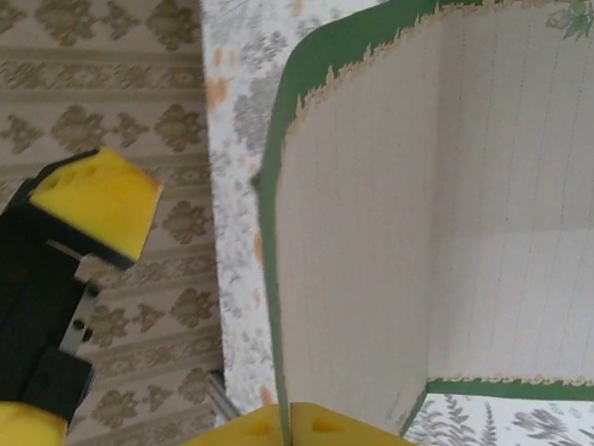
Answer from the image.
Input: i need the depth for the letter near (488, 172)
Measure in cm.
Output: about 23.9 centimetres
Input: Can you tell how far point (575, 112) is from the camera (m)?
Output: about 0.215 metres
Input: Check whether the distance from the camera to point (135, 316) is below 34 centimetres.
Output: no
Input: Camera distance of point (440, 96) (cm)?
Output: about 23.6 centimetres
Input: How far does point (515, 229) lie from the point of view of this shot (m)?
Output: about 0.241 metres
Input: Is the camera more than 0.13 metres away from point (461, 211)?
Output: yes
